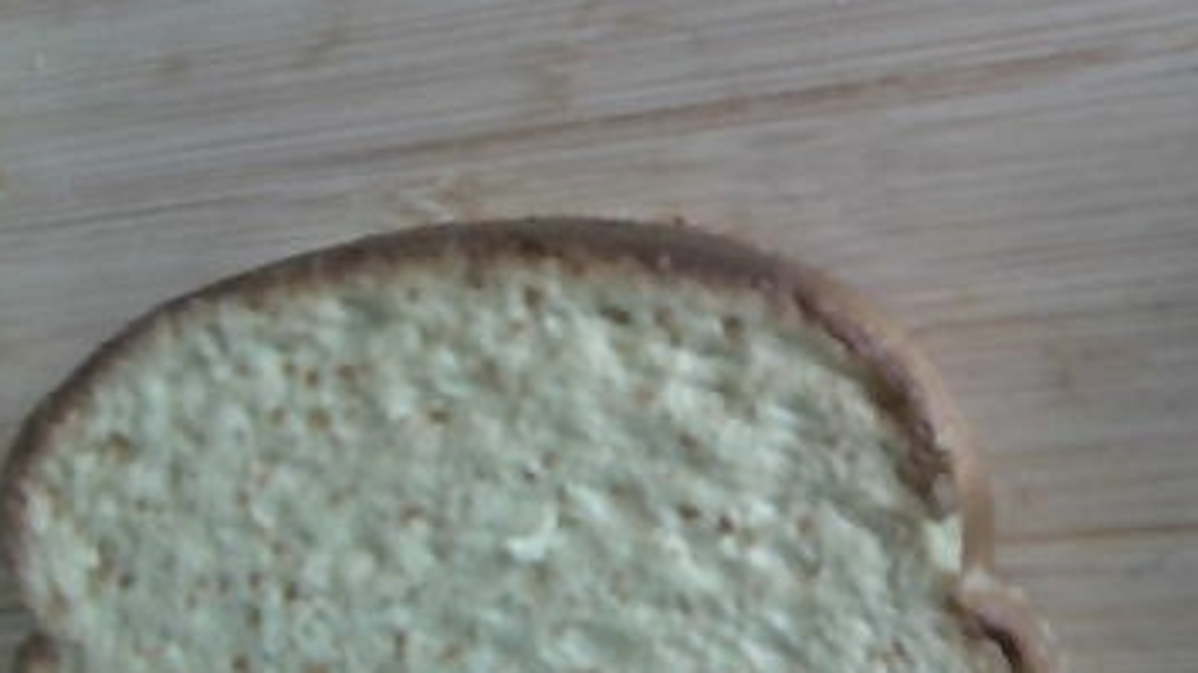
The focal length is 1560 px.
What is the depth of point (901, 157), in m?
0.154
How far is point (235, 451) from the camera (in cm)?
15.5
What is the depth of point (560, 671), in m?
0.150
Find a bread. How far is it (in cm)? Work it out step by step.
Pixel: (526, 623)
Opposite edges: (35, 617), (1030, 617)
Size in the image = 1030 - 35 = 995 px
Physical size ≈ 10.3 cm
Depth = focal length × physical size / size in the image = 1560 × 10.3 / 995 = 16.1 cm
